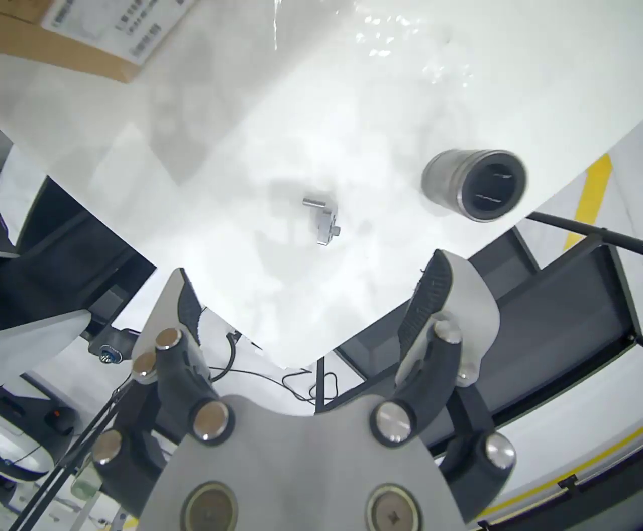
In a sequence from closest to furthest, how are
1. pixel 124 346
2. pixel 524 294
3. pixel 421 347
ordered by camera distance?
pixel 421 347 < pixel 524 294 < pixel 124 346

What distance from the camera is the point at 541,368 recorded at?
1.856 ft

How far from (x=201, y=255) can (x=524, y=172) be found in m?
0.308

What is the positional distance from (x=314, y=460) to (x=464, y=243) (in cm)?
26.5

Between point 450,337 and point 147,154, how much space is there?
0.966ft

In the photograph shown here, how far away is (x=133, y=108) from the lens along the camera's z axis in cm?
21.9

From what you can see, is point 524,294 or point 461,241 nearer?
point 461,241

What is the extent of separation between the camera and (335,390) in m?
1.124

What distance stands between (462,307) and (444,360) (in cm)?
2.2

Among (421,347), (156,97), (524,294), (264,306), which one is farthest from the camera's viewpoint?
(524,294)

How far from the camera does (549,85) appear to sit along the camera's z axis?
7.34 inches

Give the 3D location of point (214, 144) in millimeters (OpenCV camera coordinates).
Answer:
(-94, -109, 228)

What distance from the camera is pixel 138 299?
0.576 meters

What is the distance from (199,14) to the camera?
0.186 metres

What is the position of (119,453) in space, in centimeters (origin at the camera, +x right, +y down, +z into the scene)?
(-5.2, 5.4, 6.0)

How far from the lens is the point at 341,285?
0.281m

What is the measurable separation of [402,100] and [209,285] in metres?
0.283

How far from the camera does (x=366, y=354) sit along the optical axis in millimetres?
1027

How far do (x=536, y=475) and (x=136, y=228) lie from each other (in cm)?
249.5

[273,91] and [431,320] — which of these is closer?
[431,320]

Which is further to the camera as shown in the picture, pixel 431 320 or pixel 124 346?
pixel 124 346

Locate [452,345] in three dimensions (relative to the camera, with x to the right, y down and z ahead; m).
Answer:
(0.044, 0.028, 0.073)

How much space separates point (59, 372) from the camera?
114.9cm
